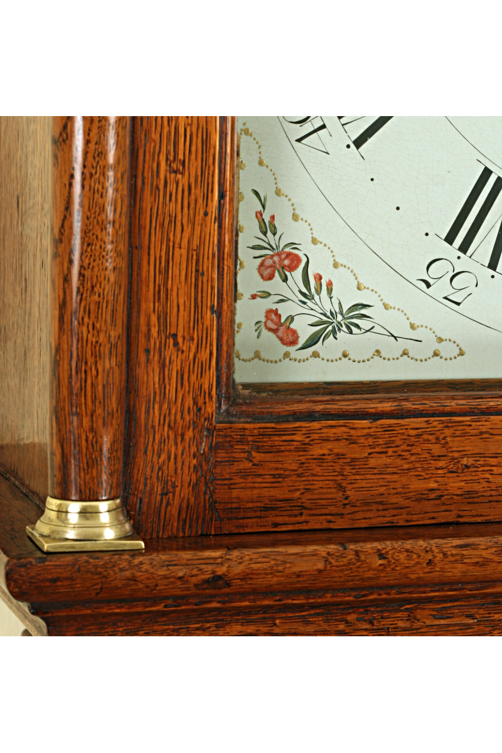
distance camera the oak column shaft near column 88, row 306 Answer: Its depth is about 0.488m.
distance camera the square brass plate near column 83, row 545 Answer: Its depth is about 0.489m.
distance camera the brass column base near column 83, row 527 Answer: Its depth is about 0.494m.
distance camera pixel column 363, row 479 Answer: Its depth is about 0.541m.
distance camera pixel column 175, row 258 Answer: Its depth is about 0.510m.
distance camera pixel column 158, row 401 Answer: Its depth is about 0.514m.
